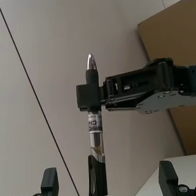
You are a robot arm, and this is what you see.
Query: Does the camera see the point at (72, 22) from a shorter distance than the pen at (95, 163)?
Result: No
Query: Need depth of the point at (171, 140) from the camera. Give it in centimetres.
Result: Around 99.8 centimetres
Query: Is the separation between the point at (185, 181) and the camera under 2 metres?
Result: Yes
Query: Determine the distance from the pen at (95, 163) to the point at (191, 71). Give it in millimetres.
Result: Around 109 millimetres
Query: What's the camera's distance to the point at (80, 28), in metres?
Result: Around 0.761 metres
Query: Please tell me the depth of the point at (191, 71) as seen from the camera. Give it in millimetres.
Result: Around 206 millimetres
